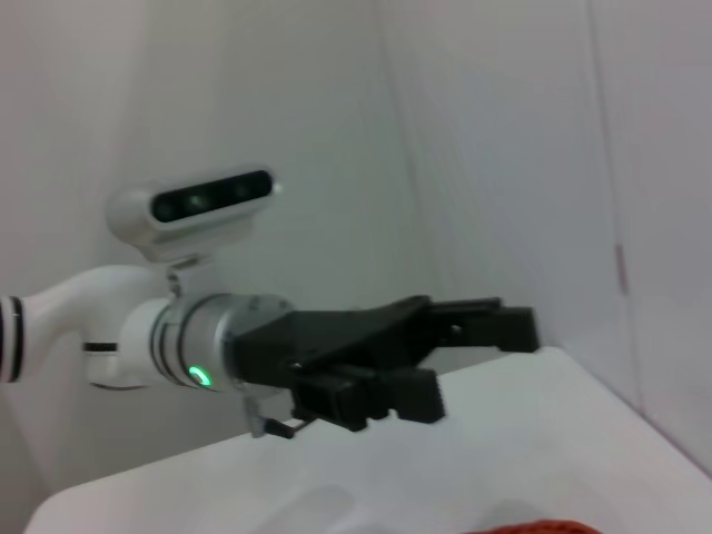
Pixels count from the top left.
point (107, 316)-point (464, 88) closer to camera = Point (107, 316).
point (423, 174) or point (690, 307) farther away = Point (423, 174).
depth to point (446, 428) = 0.653 meters.
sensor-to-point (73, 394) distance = 1.019 meters.
